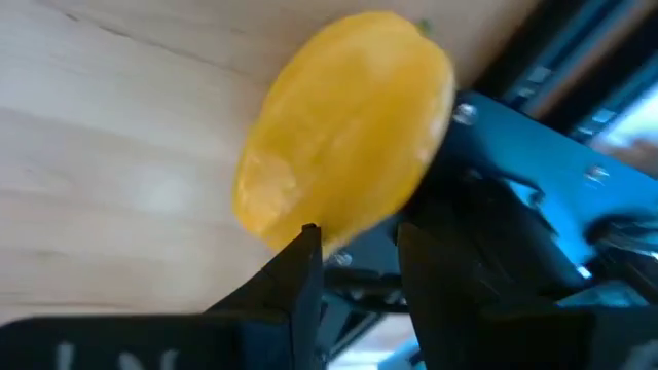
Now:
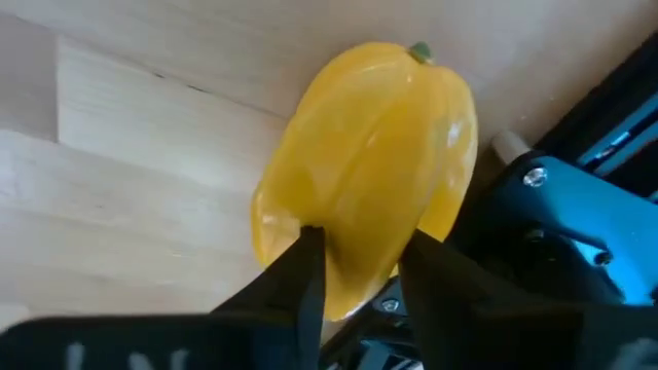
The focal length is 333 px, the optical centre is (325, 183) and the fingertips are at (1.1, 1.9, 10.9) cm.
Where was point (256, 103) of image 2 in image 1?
[184, 47]
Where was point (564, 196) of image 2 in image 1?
[496, 135]
